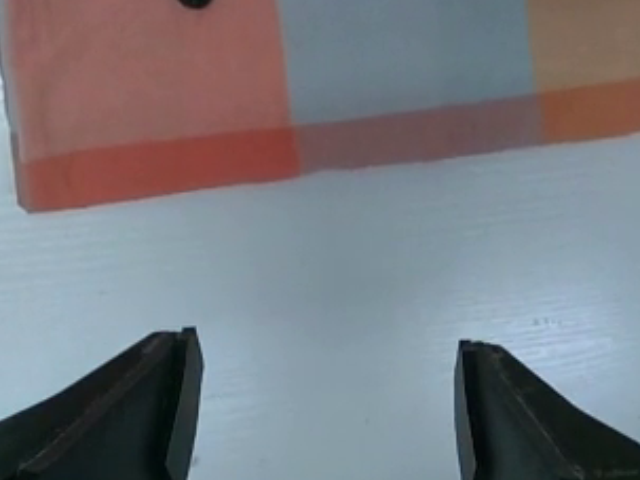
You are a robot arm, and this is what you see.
(1) From where this photo was taken, how far away is the spot at (617, 180)?
Solution: About 36.9 centimeters
(2) what's the real distance the spot at (3, 324) to the spot at (170, 462)
Solution: About 22.2 centimeters
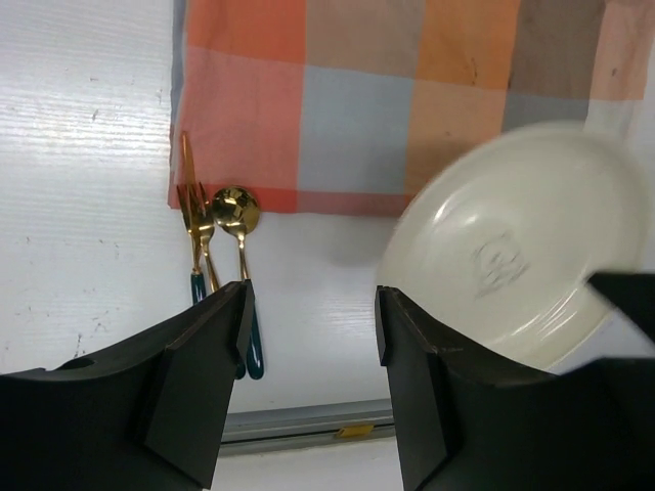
(3) From where this photo was taken, how far away is the spot at (75, 233)?
Solution: About 32.0 centimeters
(4) what's the real distance the spot at (213, 81) to the spot at (479, 359)
Solution: About 30.4 centimeters
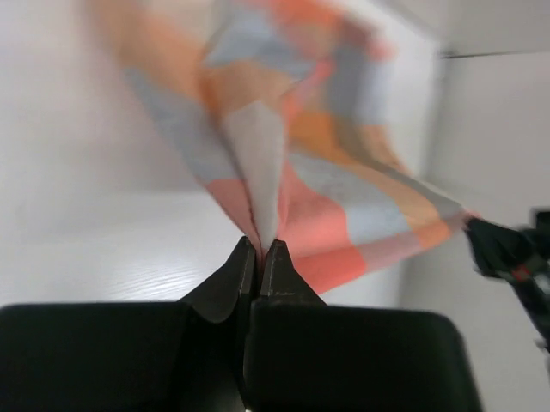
(5) From where this photo was taken, how far away is the spot at (122, 209)?
Solution: About 32.0 centimeters
(6) what's the real distance the spot at (122, 209) to the spot at (461, 281)
Solution: About 75.5 centimeters
